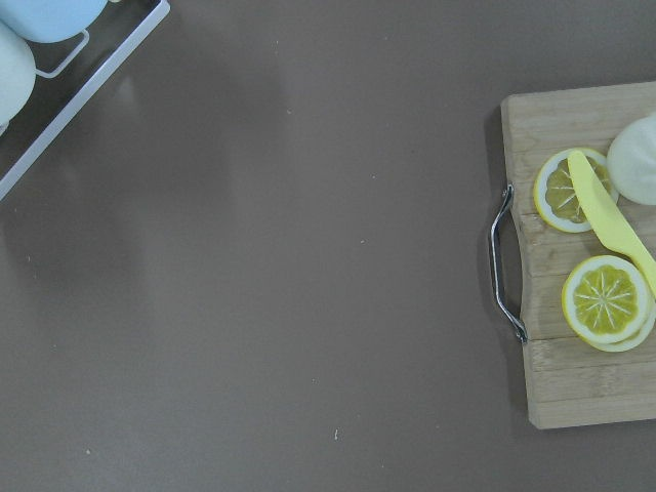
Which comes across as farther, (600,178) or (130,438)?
(130,438)

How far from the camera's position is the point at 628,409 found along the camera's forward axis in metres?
0.33

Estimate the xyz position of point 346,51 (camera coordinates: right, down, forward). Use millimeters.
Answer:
(13, -142, 344)

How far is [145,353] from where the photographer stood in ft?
1.14

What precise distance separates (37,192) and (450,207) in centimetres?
30.0

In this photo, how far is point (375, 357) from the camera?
0.35 metres

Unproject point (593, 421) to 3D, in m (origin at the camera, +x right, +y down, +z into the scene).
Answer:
(0.186, 0.121, 0.333)

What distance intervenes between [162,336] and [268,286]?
0.280ft

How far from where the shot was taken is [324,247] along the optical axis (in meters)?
0.35

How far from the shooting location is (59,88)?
1.117 feet

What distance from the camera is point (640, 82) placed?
342 mm

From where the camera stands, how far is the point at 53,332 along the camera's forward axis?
13.69 inches

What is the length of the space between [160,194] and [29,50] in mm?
119

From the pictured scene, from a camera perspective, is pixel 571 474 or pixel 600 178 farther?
pixel 571 474

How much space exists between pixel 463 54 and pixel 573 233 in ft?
0.49

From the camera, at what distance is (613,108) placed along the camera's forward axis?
32.8cm

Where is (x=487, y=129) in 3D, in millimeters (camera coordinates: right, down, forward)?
(115, -86, 344)

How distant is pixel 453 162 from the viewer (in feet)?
1.13

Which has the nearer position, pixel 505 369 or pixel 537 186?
pixel 537 186

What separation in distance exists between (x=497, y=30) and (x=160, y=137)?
25.5 centimetres

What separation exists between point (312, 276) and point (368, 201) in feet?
0.22
